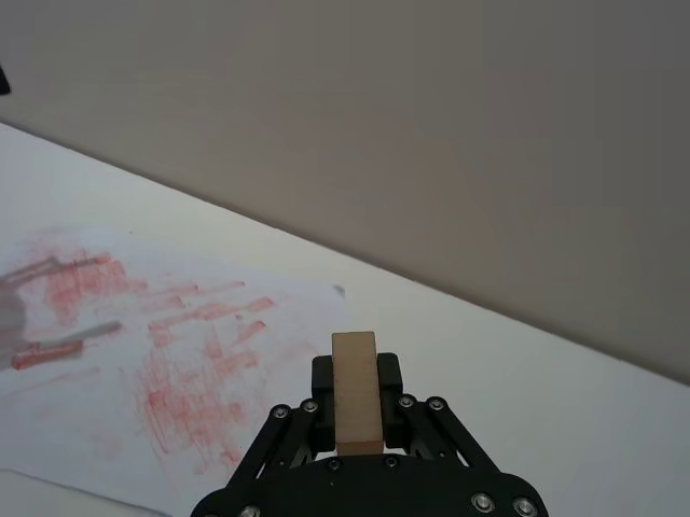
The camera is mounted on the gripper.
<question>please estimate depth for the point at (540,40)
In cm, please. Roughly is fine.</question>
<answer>28 centimetres</answer>
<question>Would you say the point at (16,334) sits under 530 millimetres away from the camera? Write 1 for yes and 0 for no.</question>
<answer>1</answer>
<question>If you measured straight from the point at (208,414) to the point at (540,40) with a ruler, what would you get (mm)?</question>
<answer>325 millimetres</answer>
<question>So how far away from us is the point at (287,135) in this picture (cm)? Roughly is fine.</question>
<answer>39 centimetres</answer>
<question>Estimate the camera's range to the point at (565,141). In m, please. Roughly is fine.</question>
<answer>0.31 metres</answer>
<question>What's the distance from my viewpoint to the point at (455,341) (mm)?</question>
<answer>335 millimetres</answer>
